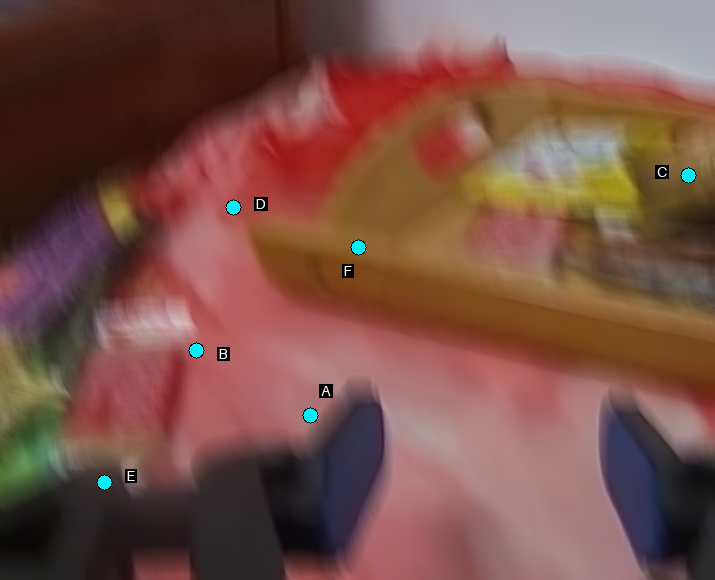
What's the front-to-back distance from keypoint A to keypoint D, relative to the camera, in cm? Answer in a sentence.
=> That's about 14.5 centimetres.
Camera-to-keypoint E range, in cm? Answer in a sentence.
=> I'd estimate 9.0 centimetres.
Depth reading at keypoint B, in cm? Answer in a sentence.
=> It's about 28.1 centimetres away.
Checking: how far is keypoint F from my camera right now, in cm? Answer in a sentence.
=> I'd estimate 27.6 centimetres.
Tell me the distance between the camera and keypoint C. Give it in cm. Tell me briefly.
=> Depth: 29.3 centimetres.
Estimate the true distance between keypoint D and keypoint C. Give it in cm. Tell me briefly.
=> approx 21.0 centimetres
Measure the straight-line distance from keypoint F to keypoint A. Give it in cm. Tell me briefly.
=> 6.4 centimetres or so.
